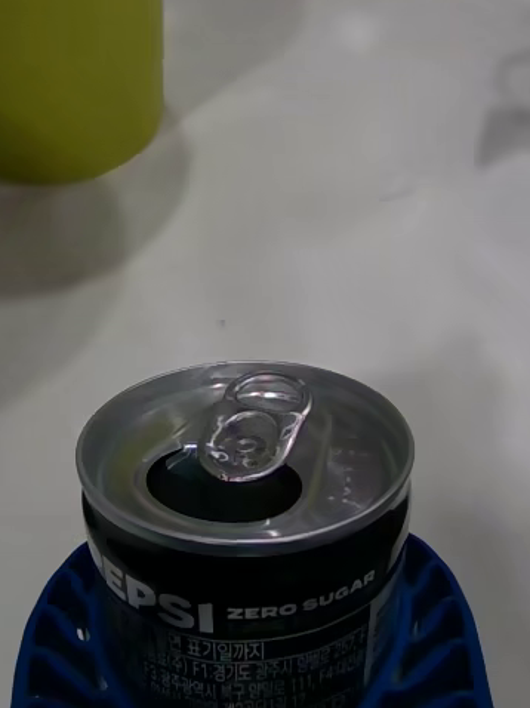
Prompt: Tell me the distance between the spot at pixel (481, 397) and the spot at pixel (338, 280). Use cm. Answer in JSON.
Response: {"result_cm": 11.2}

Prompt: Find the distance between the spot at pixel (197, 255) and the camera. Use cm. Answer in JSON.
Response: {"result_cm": 37.6}

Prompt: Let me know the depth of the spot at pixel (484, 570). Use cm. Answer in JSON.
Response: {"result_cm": 29.1}

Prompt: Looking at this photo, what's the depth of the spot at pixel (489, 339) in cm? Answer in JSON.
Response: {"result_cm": 35.7}

